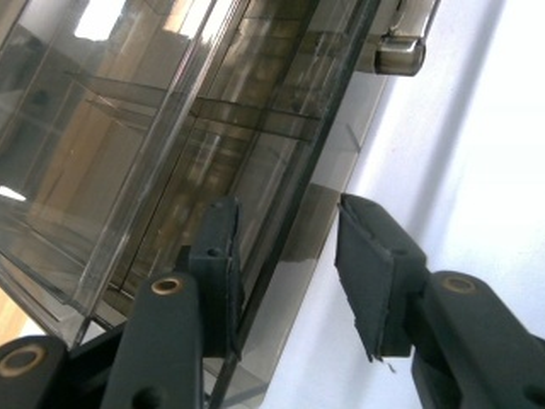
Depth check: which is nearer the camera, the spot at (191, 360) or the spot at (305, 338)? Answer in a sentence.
The spot at (191, 360) is the nearer one.

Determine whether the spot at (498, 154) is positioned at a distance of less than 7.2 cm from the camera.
no

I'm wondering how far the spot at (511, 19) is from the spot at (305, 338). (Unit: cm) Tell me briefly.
approx 17.8 cm

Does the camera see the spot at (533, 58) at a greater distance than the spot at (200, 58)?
yes

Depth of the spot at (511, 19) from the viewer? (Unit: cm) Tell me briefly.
About 17.8 cm.

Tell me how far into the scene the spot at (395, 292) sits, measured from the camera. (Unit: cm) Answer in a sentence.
I'd estimate 7.5 cm.

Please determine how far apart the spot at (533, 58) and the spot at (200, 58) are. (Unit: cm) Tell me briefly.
Looks like 15.7 cm.

